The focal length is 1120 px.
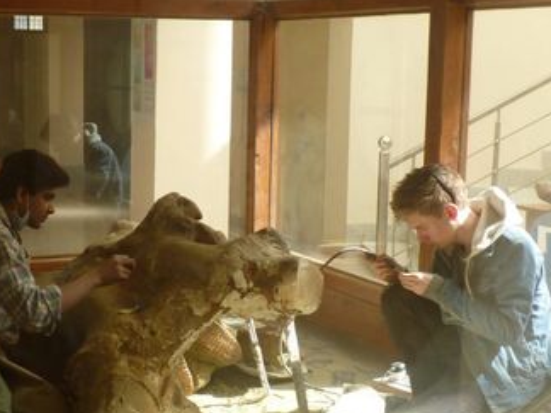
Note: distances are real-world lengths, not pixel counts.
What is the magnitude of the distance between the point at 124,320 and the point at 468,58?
1137 millimetres

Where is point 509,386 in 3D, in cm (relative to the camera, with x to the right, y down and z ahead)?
(60, 47, 295)

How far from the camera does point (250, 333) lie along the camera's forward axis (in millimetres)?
2970

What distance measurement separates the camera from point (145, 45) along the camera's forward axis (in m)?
2.77

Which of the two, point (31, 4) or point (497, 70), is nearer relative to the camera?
point (31, 4)

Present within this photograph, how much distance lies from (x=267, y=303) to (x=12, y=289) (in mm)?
672

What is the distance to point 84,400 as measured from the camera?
2516mm

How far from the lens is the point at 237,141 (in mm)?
2892

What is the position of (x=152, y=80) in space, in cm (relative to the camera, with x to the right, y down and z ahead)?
(-31, -32, 284)

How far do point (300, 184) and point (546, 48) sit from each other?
2.35 ft

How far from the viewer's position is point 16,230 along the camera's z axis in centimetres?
249

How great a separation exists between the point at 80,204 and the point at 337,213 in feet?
2.48

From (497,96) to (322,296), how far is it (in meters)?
0.70

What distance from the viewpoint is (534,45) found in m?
2.93

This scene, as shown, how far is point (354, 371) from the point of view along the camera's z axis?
9.60ft

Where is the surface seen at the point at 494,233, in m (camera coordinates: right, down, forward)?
(0.56, 0.07, 2.96)

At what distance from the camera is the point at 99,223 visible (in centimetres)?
269

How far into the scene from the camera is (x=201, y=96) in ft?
9.95

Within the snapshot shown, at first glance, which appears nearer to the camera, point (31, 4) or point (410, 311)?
point (31, 4)

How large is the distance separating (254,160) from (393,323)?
0.57 meters
